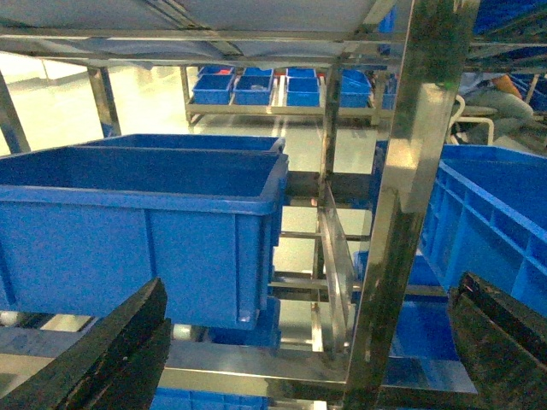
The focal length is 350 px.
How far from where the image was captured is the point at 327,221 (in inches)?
32.31

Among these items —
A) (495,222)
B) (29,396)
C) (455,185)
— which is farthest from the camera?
(455,185)

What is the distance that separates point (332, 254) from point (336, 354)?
0.929 feet

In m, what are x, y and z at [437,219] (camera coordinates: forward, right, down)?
(0.555, 0.254, 0.011)

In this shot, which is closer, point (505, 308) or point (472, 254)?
point (505, 308)

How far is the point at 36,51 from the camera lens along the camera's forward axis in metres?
0.705

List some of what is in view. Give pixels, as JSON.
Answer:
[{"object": "shiny stainless-steel shelf", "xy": [402, 213]}]

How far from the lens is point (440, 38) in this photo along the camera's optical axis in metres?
0.200

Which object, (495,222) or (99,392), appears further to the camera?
(495,222)

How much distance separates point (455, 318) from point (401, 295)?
0.214 meters

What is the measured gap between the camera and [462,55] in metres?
0.203

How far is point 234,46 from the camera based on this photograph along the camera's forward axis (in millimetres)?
567

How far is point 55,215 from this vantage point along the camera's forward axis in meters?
0.397

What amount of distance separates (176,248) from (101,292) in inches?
4.96

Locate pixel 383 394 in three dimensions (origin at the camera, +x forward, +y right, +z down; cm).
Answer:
(37.1, 11.2, 19.6)

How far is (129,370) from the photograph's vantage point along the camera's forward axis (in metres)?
0.082

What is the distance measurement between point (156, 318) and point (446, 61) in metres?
0.211

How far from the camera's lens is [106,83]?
97.8cm
